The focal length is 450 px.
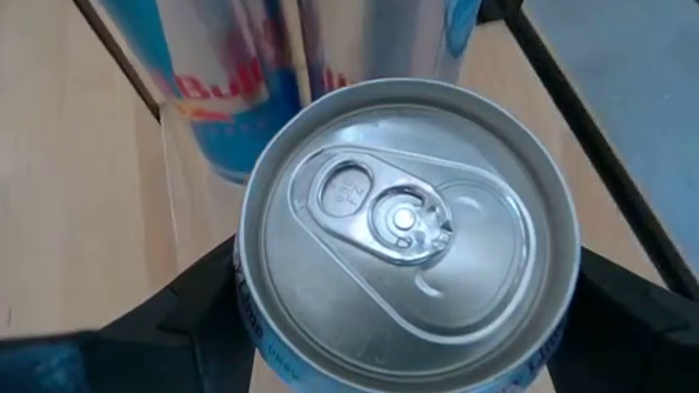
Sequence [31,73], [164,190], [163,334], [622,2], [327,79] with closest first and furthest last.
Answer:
[163,334] → [327,79] → [164,190] → [31,73] → [622,2]

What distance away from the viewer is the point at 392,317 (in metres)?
0.074

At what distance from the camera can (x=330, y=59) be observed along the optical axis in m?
0.129

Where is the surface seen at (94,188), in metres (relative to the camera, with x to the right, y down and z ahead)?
(-0.153, -0.005, 0.265)

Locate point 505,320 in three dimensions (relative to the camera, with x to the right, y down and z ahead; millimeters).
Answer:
(25, 20, 73)

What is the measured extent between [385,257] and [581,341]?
0.039 m

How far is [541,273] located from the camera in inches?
2.97

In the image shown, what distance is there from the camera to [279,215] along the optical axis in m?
0.079

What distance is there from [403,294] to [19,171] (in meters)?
0.291

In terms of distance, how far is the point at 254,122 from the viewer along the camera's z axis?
0.161m

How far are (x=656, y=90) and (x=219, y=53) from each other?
143.7cm

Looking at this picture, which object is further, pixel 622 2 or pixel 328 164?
pixel 622 2

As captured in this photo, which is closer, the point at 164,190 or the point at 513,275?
the point at 513,275

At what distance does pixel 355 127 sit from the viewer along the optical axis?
8.7 centimetres

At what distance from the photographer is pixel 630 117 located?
1.194 m

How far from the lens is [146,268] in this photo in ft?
0.800

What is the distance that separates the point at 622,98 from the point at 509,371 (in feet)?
4.558

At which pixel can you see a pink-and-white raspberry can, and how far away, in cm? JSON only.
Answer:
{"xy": [411, 250], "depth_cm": 7.6}
